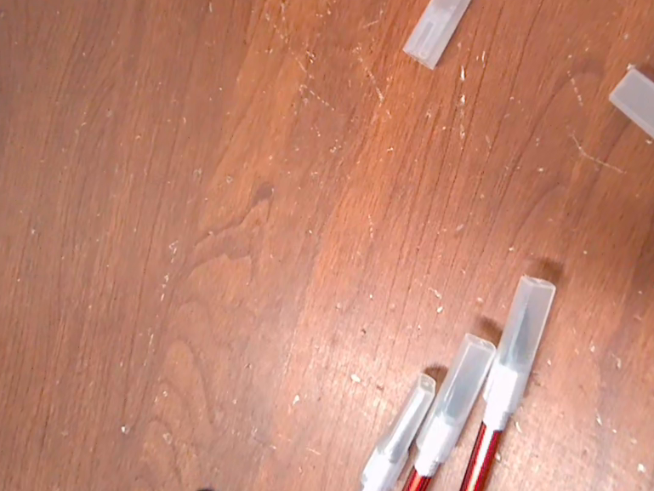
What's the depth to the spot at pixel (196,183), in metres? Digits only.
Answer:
0.259
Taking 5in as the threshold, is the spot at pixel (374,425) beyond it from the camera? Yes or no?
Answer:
yes
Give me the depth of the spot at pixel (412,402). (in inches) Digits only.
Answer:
8.0
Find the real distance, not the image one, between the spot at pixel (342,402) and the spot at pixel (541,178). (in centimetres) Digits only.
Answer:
10.9
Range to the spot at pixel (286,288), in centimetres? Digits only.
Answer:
23.7
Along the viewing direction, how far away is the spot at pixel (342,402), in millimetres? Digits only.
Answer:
227
